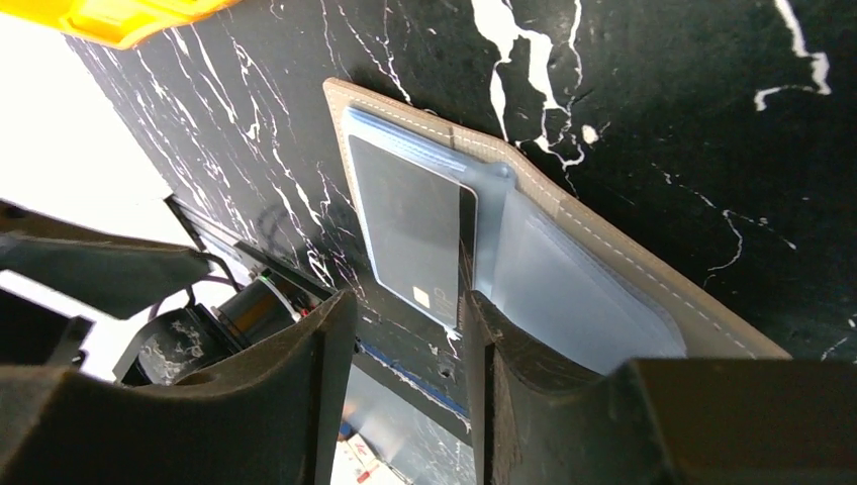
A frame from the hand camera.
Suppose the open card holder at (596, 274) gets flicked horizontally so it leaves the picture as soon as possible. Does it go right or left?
right

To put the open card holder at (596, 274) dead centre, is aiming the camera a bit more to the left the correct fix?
no

